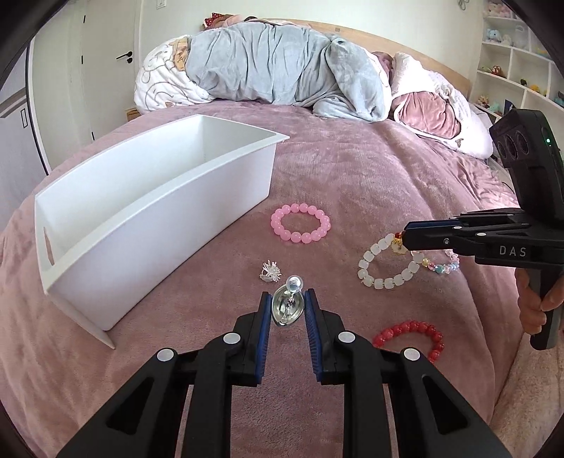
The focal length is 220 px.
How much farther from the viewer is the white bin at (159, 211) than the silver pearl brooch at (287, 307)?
~3.1 centimetres
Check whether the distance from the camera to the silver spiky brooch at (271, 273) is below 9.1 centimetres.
no
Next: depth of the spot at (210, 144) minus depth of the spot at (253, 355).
~24.7 centimetres
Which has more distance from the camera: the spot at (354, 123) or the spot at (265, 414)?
the spot at (354, 123)
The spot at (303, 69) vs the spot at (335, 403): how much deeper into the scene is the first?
~52.6 centimetres
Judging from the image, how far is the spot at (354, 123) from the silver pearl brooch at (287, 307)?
~68.9 centimetres
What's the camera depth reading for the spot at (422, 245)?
~14.9 centimetres
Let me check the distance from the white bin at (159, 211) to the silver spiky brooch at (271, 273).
~11.4 centimetres
